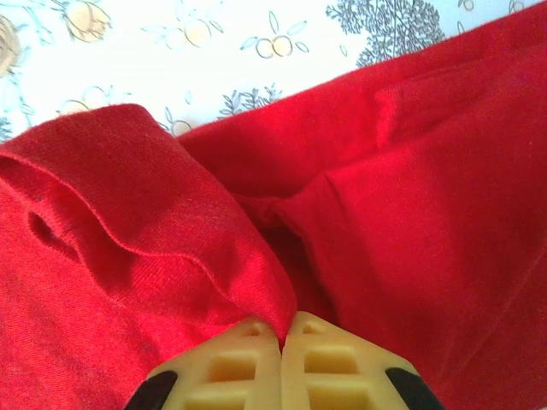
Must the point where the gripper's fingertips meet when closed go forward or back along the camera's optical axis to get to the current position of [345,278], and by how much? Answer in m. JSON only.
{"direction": "forward", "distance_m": 0.037}

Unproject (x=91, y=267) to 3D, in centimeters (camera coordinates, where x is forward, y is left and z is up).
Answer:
(7.9, 4.4, -1.5)

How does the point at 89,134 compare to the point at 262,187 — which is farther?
the point at 262,187

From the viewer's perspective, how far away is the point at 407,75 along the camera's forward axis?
0.148 metres

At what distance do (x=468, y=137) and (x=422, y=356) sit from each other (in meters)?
0.092

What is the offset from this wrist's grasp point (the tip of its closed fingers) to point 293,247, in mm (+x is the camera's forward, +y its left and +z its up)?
(39, -6, 19)

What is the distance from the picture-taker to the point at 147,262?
0.286ft

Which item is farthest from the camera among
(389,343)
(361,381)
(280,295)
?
(389,343)

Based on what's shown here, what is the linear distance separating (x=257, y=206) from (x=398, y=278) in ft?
0.211

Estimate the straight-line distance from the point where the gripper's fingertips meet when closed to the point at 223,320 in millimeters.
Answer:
22

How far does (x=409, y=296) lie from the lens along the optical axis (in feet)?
0.440

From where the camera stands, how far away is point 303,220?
12.8 centimetres

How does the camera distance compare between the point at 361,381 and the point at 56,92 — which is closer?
the point at 361,381

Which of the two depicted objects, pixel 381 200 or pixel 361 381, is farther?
pixel 381 200

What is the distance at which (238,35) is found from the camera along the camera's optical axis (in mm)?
146

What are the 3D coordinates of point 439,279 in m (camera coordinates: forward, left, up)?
(0.135, -0.067, -0.031)

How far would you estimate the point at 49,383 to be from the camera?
0.126m

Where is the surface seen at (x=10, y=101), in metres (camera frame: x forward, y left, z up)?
(0.130, 0.105, 0.041)

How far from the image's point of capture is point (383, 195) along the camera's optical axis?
0.136 meters

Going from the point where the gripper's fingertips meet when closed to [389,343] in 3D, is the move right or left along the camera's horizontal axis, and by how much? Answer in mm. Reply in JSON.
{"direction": "right", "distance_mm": 43}

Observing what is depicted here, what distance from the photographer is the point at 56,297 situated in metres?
0.128

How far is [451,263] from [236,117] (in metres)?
0.106

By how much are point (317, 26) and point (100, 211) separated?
129 mm

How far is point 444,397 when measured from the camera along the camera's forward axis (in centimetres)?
13.8

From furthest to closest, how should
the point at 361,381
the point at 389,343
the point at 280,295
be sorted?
the point at 389,343 → the point at 280,295 → the point at 361,381

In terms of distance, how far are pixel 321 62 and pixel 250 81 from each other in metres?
0.034

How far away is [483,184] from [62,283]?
175 millimetres
